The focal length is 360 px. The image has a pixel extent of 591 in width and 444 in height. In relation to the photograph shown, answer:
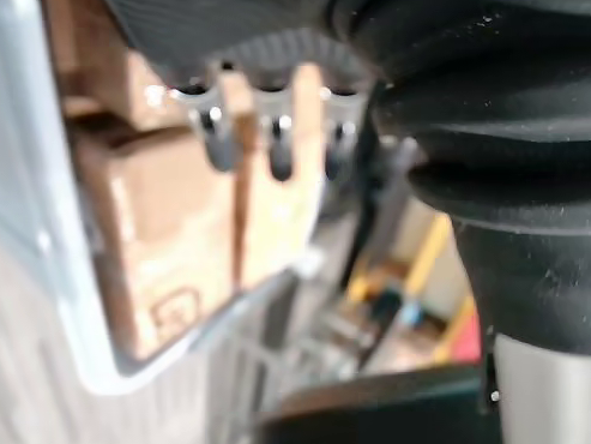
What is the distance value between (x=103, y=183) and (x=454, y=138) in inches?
11.25

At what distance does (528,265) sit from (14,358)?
3.800 feet

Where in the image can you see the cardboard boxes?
(156,226)

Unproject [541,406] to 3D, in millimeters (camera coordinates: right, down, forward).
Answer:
(64, 48, 92)

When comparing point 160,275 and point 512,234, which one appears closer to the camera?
point 512,234

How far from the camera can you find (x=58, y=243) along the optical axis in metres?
0.29

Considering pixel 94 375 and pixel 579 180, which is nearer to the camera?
pixel 579 180

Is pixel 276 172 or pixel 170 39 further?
pixel 276 172

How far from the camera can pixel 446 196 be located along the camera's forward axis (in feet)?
0.24

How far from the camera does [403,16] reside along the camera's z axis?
66 millimetres

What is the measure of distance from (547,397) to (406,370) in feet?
0.28

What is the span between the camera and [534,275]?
0.07m

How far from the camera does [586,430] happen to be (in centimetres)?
9.1

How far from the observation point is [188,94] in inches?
6.60

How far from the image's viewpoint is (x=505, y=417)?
0.10m

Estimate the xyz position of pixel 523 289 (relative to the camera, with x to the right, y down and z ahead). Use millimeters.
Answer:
(46, 14, 73)

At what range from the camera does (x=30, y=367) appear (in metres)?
0.94

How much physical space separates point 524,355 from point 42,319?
3.644 feet
